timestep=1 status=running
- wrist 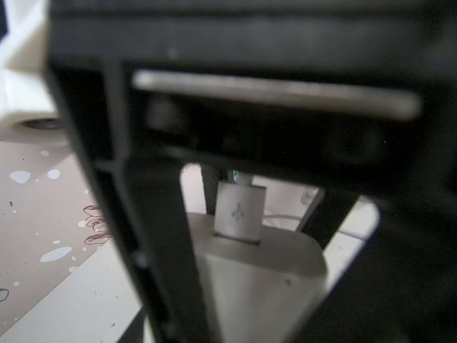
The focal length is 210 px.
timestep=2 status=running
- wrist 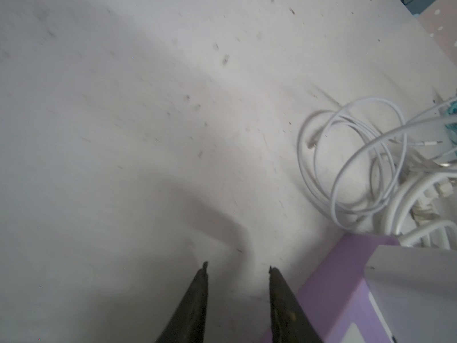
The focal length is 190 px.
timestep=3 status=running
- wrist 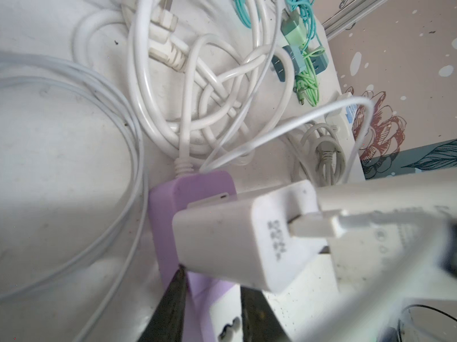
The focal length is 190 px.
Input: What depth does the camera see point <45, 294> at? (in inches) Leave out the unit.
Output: 3.0
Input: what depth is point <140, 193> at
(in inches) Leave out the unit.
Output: 4.5
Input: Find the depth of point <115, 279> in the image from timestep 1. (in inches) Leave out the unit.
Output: 16.8
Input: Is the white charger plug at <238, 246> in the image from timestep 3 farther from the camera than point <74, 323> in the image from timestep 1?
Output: No.
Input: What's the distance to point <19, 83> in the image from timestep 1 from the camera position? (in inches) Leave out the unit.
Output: 2.5
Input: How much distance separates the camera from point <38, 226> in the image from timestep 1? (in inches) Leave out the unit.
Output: 19.9
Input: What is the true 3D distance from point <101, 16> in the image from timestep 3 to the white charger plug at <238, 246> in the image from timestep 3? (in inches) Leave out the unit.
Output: 6.2
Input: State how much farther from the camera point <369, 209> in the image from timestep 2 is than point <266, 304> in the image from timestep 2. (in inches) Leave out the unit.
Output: 2.1
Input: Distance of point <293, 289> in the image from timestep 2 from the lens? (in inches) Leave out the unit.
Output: 4.7
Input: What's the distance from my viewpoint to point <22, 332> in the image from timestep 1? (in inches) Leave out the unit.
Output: 17.4
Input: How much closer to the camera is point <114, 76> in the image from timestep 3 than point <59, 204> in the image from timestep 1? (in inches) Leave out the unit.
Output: 16.0
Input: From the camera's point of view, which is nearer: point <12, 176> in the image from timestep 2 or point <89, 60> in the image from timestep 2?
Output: point <12, 176> in the image from timestep 2
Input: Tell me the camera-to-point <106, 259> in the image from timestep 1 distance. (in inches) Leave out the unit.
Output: 19.5
